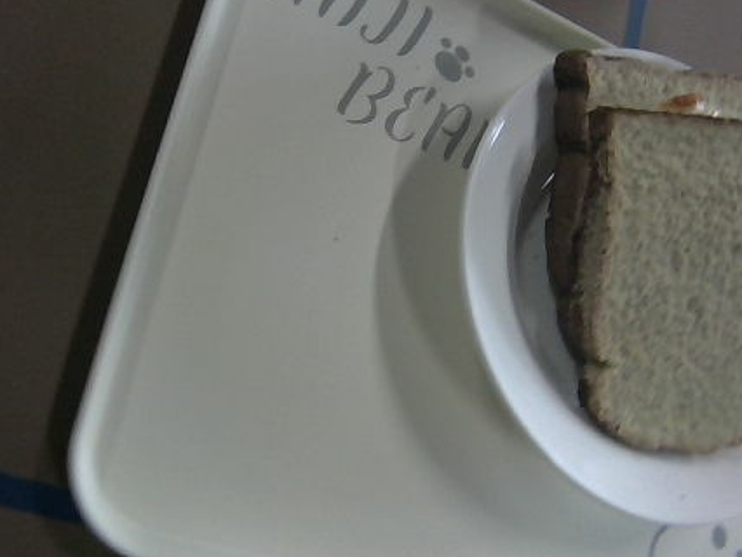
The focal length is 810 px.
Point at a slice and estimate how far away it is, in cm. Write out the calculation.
Pixel: (694, 310)
Opposite edges: (676, 449), (724, 119)
Span in pixels = √((724 - 676)² + (449 - 119)²) = 333 px
Real span ≈ 13.6 cm
Distance from the camera = focal length × real span / span in pixels = 810 × 13.6 / 333 = 33.1 cm
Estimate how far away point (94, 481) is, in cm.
25.5
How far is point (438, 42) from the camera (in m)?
0.352
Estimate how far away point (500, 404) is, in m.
0.331
